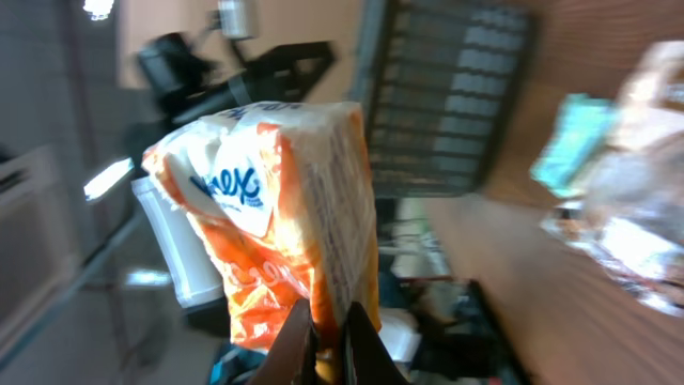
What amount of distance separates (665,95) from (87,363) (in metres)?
4.169

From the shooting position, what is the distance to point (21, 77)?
246.0 cm

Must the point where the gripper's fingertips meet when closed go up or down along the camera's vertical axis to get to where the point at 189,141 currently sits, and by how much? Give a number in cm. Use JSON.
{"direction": "up", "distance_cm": 4.8}

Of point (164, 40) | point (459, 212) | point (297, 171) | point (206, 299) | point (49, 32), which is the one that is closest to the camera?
point (297, 171)

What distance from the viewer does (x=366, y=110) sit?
56.1cm

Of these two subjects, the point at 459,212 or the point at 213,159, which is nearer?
the point at 213,159

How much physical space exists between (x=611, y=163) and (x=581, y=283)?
15.8 centimetres

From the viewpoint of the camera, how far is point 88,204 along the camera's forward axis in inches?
116.27

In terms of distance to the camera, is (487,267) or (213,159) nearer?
(213,159)

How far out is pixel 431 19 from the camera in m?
0.511

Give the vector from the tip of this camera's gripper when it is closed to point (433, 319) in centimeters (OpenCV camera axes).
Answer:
(14.2, 15.8, 42.4)

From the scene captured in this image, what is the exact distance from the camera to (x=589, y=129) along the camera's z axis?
41.2cm

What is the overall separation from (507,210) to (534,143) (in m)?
0.119

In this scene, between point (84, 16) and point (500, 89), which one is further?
point (84, 16)

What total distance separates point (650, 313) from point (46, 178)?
2574mm

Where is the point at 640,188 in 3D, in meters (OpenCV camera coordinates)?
(0.282, -0.002, 0.321)

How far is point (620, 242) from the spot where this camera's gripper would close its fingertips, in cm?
36.3

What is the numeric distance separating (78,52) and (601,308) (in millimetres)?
3510

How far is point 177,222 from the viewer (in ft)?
1.429

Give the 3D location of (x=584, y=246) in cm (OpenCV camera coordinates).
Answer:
(27.0, 6.1, 37.9)

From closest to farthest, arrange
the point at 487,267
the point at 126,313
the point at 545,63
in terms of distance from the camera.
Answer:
the point at 545,63 < the point at 487,267 < the point at 126,313

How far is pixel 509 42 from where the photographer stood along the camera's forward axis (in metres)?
0.546

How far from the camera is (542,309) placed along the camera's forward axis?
1.566 ft

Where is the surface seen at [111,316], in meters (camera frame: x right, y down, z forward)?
(-2.186, 1.204, 3.305)

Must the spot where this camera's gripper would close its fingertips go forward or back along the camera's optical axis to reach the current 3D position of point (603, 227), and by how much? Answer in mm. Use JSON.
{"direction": "forward", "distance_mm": 254}

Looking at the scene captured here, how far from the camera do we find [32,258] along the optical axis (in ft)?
6.048

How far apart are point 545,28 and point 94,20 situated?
3.231 metres
